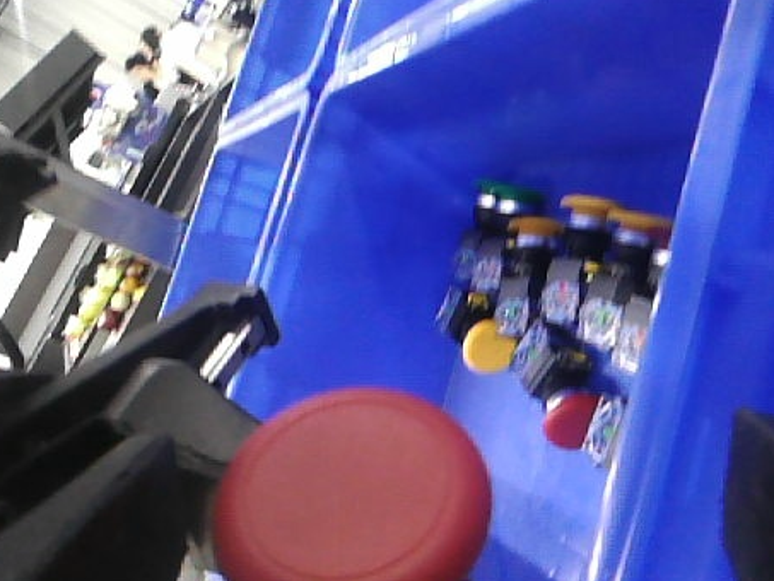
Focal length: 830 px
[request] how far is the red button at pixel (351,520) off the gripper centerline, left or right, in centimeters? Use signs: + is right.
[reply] -1.5
